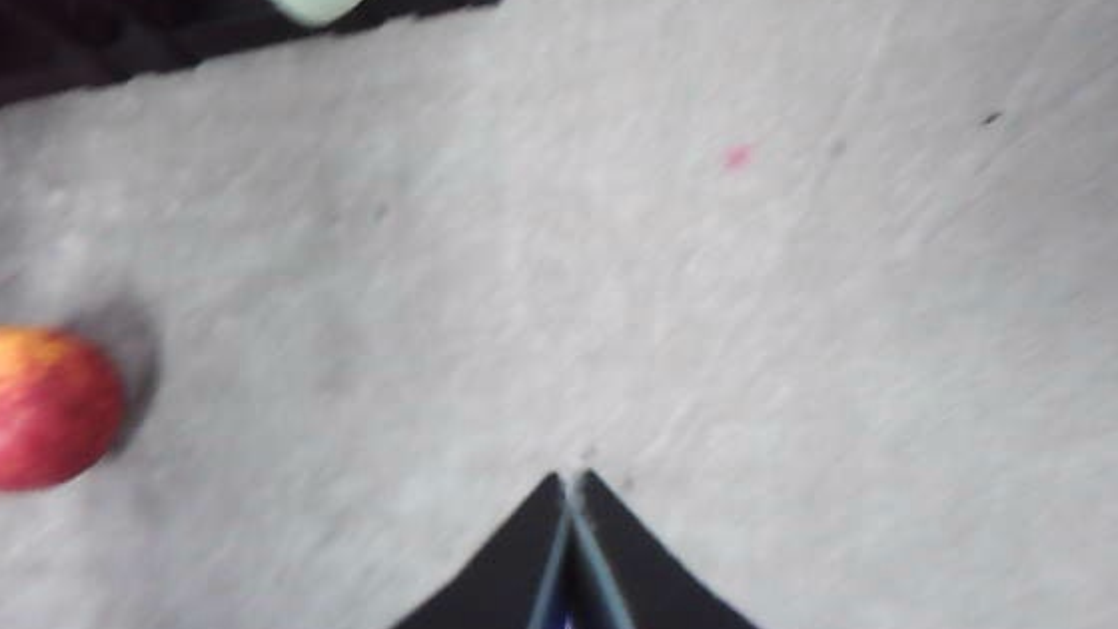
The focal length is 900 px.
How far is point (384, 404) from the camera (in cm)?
38.9
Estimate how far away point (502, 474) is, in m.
0.366
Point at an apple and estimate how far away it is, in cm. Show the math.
Location: (26, 410)
Opposite edges: (25, 328), (25, 490)
Apparent size = 490 − 328 = 162 px
Physical size ≈ 7.1 cm
Depth = focal length × physical size ÷ apparent size = 900 × 7.1 ÷ 162 = 39.4 cm
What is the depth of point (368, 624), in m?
0.378
